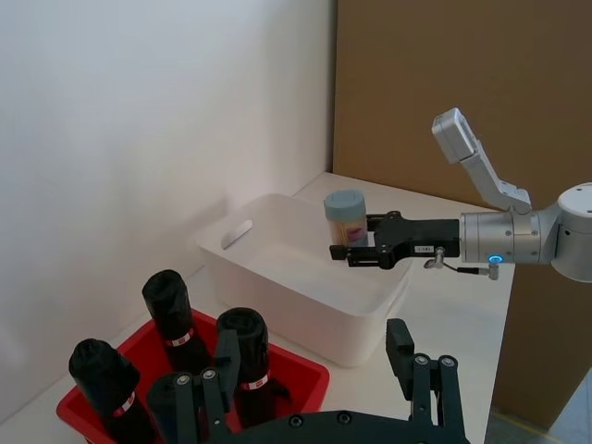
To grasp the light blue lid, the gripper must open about 4.7cm.
